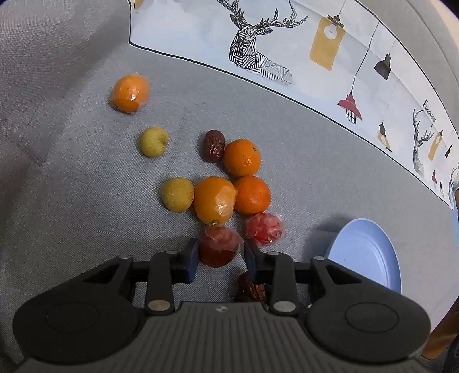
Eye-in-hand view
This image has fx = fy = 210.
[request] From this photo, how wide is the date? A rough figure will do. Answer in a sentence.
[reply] It measures about 0.02 m.
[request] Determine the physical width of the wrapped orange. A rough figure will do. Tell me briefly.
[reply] 0.03 m or so.
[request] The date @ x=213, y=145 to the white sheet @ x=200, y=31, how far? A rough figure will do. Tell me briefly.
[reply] Approximately 0.24 m.
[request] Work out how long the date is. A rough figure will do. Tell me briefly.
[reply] Roughly 0.03 m.
